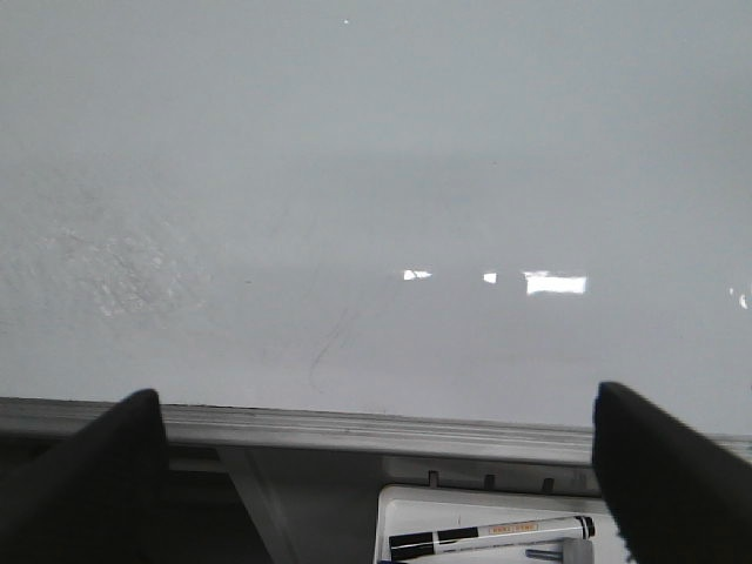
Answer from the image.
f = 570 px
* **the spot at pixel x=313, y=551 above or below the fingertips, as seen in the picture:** below
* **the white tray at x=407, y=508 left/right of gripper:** right
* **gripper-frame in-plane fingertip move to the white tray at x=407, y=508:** 2.2 centimeters to the right, 23.6 centimeters down
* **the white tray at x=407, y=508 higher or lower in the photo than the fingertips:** lower
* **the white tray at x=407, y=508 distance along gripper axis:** 23.0 centimeters
